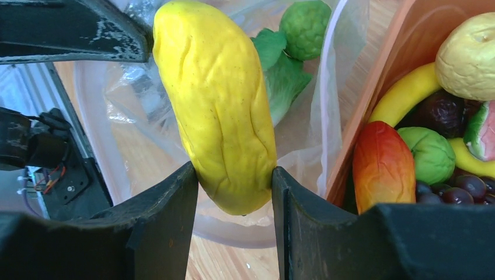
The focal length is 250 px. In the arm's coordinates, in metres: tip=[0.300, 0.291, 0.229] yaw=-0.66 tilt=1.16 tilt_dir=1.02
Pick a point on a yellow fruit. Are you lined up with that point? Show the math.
Yellow fruit: at (219, 111)
Where the gripper would land if lowered vertically: (235, 168)
Gap right in the picture ≈ 0.006 m, ignoring height (the point only appears left of the landing spot because of the viewpoint)
Gap up in the picture ≈ 0.020 m
Picture right, in the arm's axes = (cos(yaw), sin(yaw)) = (cos(-0.66), sin(-0.66)) = (0.790, -0.613)
Picture up, in the arm's axes = (-sin(yaw), cos(yaw)) = (0.613, 0.790)
Move = gap right × picture right + gap up × picture up = 0.006 × (0.790, -0.613) + 0.020 × (0.613, 0.790) = (0.017, 0.012) m
Target = tip + move = (0.300, 0.291) + (0.017, 0.012) = (0.317, 0.303) m
Length of the move = √(0.017² + 0.012²) = 0.021 m
Lined up (within 0.02 m)? 0.021 ≥ 0.02, so no
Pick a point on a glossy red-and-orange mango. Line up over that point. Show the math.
Glossy red-and-orange mango: at (383, 163)
Where the gripper would land if lowered vertically: (235, 168)
Gap right in the picture ≈ 0.100 m
Gap up in the picture ≈ 0.011 m
Picture right, in the arm's axes = (cos(yaw), sin(yaw)) = (cos(-0.66), sin(-0.66)) = (0.790, -0.613)
Picture up, in the arm's axes = (-sin(yaw), cos(yaw)) = (0.613, 0.790)
Move = gap right × picture right + gap up × picture up = 0.100 × (0.790, -0.613) + 0.011 × (0.613, 0.790) = (0.086, -0.053) m
Target = tip + move = (0.300, 0.291) + (0.086, -0.053) = (0.386, 0.238) m
Length of the move = √(0.086² + (-0.053)²) = 0.101 m
Lined up to begin with (within 0.02 m)? 0.101 ≥ 0.02, so no
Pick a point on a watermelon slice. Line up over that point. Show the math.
Watermelon slice: at (484, 131)
Where the gripper would land if lowered vertically: (235, 168)
Gap right in the picture ≈ 0.200 m
Gap up in the picture ≈ 0.043 m
Picture right, in the arm's axes = (cos(yaw), sin(yaw)) = (cos(-0.66), sin(-0.66)) = (0.790, -0.613)
Picture up, in the arm's axes = (-sin(yaw), cos(yaw)) = (0.613, 0.790)
Move = gap right × picture right + gap up × picture up = 0.200 × (0.790, -0.613) + 0.043 × (0.613, 0.790) = (0.184, -0.089) m
Target = tip + move = (0.300, 0.291) + (0.184, -0.089) = (0.484, 0.202) m
Length of the move = √(0.184² + (-0.089)²) = 0.204 m
Lined up to begin with (within 0.02 m)? 0.204 ≥ 0.02, so no
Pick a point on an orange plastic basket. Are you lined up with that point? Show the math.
Orange plastic basket: at (403, 58)
Where the gripper would land if lowered vertically: (235, 168)
Gap right in the picture ≈ 0.149 m
Gap up in the picture ≈ 0.131 m
Picture right, in the arm's axes = (cos(yaw), sin(yaw)) = (cos(-0.66), sin(-0.66)) = (0.790, -0.613)
Picture up, in the arm's axes = (-sin(yaw), cos(yaw)) = (0.613, 0.790)
Move = gap right × picture right + gap up × picture up = 0.149 × (0.790, -0.613) + 0.131 × (0.613, 0.790) = (0.198, 0.012) m
Target = tip + move = (0.300, 0.291) + (0.198, 0.012) = (0.498, 0.303) m
Length of the move = √(0.198² + 0.012²) = 0.198 m
Lined up (within 0.02 m)? 0.198 ≥ 0.02, so no
